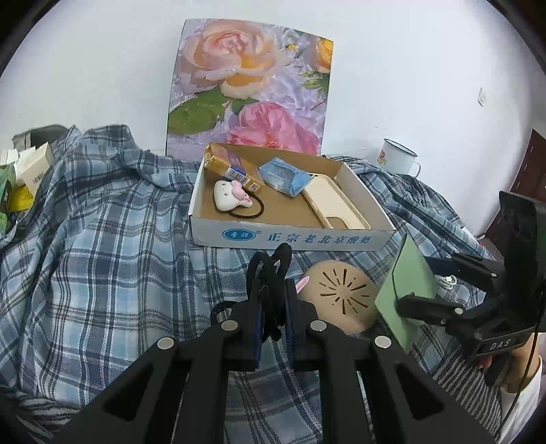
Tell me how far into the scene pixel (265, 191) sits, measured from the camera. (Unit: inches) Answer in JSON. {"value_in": 11.9}
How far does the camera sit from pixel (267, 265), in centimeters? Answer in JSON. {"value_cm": 12.0}
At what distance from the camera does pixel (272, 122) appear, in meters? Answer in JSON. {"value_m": 0.347}
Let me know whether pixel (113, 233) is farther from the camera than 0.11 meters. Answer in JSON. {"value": true}
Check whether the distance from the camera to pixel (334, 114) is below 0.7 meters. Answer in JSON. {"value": true}
